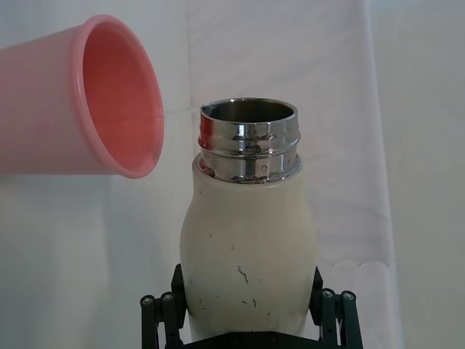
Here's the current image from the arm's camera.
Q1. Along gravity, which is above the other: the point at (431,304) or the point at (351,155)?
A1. The point at (431,304).

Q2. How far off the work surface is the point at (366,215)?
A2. Roughly 0.257 metres.

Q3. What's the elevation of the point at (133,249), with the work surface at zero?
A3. Roughly 0.000 metres.

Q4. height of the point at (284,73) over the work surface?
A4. Roughly 0.157 metres.

